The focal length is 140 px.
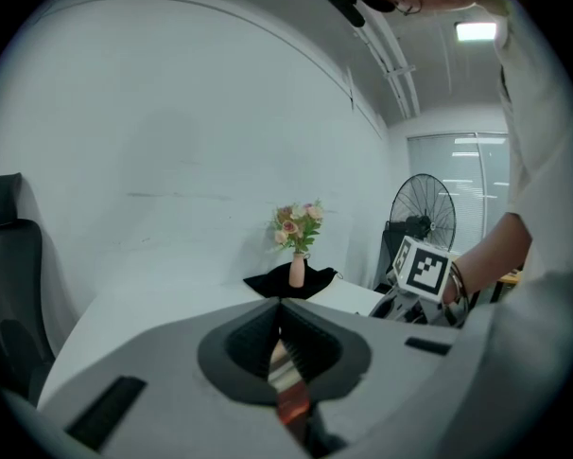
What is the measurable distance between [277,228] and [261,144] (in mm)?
363

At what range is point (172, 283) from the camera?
0.373m

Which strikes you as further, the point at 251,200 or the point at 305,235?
the point at 251,200

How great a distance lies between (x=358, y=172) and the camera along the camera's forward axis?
3.605ft

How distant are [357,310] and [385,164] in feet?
6.824

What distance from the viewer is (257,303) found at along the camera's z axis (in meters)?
0.094

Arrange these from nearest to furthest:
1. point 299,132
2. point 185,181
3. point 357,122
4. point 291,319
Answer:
point 291,319 → point 185,181 → point 299,132 → point 357,122

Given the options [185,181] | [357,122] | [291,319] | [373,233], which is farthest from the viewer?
[373,233]

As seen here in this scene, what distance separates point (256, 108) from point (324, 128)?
18.92 inches

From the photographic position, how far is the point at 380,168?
1.522 metres

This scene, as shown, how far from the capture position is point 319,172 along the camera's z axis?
29.98 inches

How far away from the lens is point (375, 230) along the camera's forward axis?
1517 mm

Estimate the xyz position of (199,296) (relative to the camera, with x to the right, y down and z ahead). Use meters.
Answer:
(-0.275, 0.213, 0.383)

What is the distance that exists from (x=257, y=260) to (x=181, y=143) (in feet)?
1.659

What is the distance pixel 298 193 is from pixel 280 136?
0.908 feet

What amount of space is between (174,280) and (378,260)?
2.143 meters

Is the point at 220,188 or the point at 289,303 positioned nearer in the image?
the point at 289,303

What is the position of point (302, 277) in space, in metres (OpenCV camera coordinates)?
(0.060, 0.185, 0.528)

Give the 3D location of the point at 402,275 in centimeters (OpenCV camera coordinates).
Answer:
(15.8, 6.3, 15.9)

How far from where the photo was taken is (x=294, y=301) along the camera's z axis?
9.9 centimetres

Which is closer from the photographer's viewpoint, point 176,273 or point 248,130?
point 176,273

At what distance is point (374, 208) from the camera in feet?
4.699

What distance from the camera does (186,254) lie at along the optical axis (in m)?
0.399
